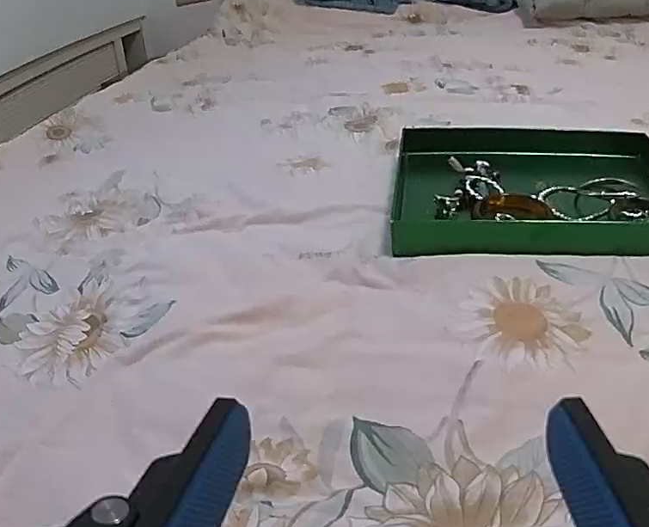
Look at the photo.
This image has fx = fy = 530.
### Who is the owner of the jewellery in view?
The photo cannot show that.

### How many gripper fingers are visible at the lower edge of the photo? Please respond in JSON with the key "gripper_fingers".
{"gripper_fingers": 2}

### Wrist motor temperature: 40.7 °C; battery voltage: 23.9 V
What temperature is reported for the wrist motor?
The wrist motor temperature is reported as 40.7 °C.

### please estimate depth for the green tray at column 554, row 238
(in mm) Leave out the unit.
407

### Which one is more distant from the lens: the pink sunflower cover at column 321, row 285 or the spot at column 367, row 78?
spot at column 367, row 78

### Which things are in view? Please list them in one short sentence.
The view contains a green box holding jewellery, a floral bed cover, some fabric items at the far edge, a pale panelled structure and two blue and black gripper fingers.

